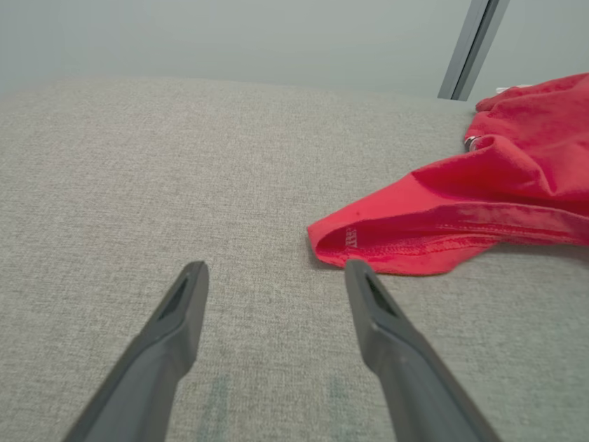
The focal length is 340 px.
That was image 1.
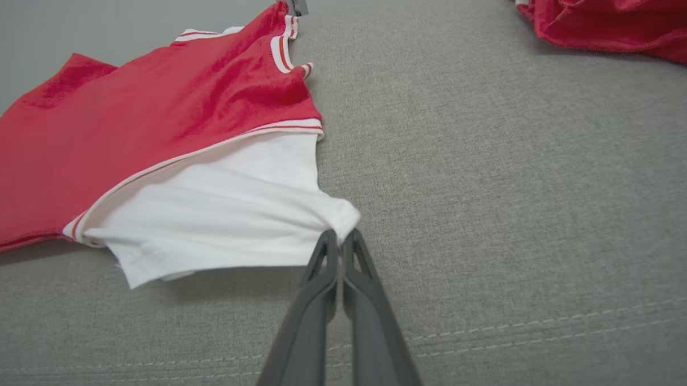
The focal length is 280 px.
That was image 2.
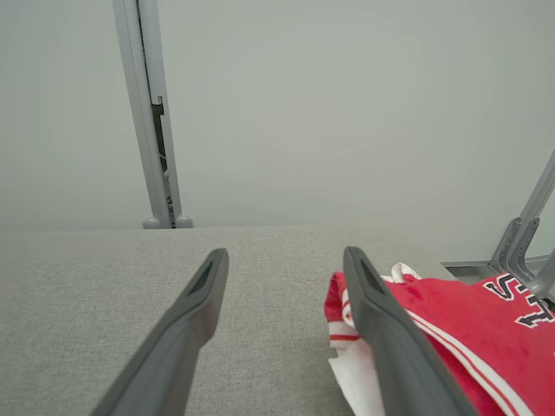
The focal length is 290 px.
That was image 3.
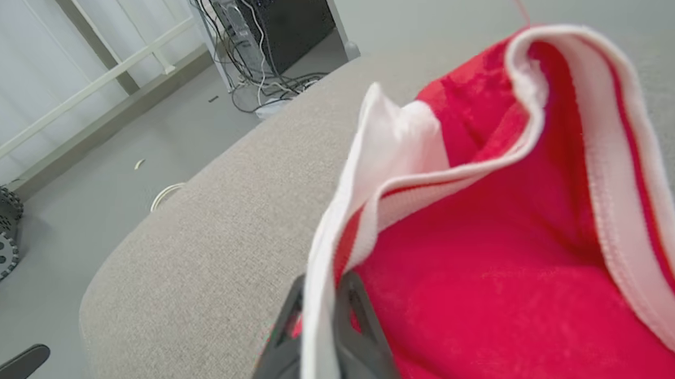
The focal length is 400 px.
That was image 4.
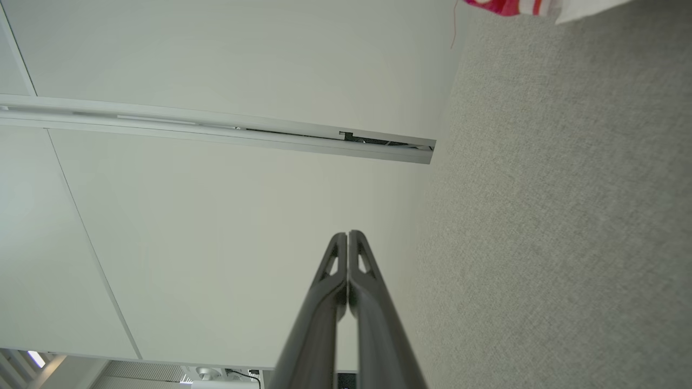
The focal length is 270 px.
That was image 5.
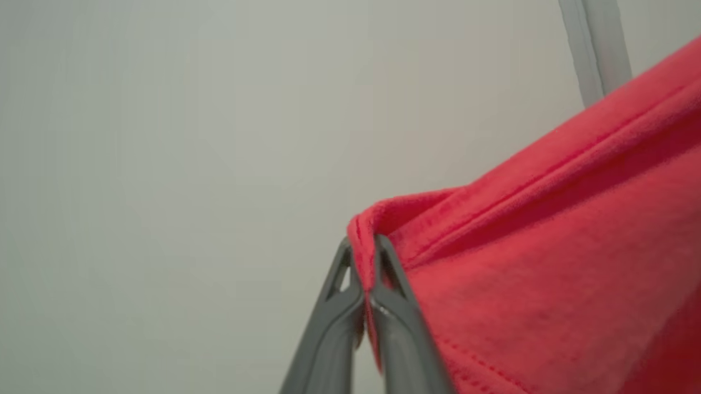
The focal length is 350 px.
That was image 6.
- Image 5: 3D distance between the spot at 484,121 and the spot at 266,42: 0.547 m.
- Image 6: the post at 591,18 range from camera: 0.419 m.
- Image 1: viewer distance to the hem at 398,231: 0.188 m.
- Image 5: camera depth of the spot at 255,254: 0.830 m.
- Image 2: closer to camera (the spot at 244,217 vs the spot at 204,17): The spot at 244,217.
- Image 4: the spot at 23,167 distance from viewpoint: 1.944 m.
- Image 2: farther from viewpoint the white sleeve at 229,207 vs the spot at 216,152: The spot at 216,152.
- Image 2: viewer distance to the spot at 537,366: 0.095 m.
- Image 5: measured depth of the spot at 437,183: 0.357 m.
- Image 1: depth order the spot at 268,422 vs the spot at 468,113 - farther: The spot at 468,113.
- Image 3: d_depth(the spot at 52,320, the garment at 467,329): 0.047 m.
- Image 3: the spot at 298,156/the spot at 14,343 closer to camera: The spot at 14,343.
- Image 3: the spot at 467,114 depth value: 0.637 m.
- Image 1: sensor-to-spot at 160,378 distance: 0.070 m.
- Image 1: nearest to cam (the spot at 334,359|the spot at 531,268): The spot at 334,359.
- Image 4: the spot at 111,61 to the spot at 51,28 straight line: 0.278 m.
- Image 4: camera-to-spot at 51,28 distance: 1.885 m.
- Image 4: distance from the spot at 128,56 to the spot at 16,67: 0.495 m.
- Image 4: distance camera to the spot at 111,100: 2.137 m.
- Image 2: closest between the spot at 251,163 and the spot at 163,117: The spot at 251,163.
